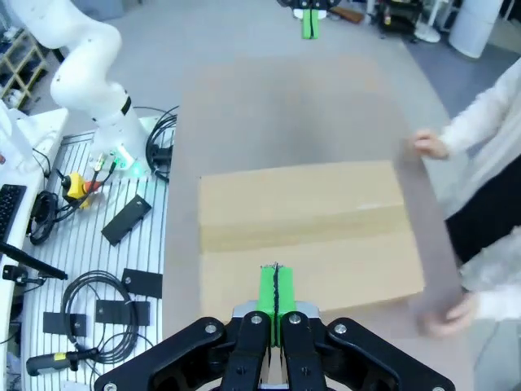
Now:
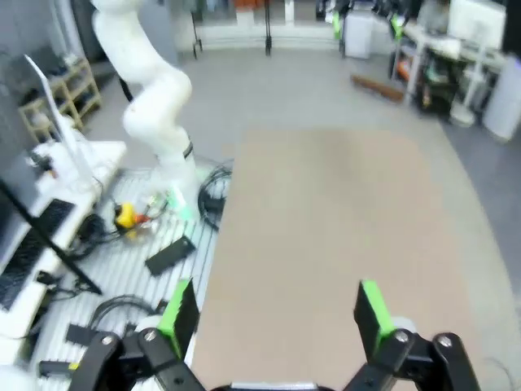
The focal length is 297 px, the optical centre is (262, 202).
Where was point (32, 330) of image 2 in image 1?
[12, 326]
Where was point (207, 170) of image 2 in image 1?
[154, 121]
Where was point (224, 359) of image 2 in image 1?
hidden
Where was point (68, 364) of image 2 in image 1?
[53, 355]
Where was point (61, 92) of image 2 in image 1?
[6, 68]
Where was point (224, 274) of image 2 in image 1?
[178, 236]
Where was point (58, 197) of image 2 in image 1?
[7, 182]
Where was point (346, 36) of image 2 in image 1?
out of view
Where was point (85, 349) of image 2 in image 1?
[63, 337]
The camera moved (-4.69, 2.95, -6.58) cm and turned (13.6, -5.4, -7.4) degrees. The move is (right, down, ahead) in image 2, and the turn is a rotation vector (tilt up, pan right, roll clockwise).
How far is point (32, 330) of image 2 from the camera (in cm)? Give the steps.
In image 1: (12, 326)
Lens distortion: too large to triangulate
Estimated depth ~ 62.0 cm
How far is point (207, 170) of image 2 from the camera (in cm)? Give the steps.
In image 1: (154, 121)
Lens distortion: too large to triangulate
Estimated depth ~ 103.2 cm
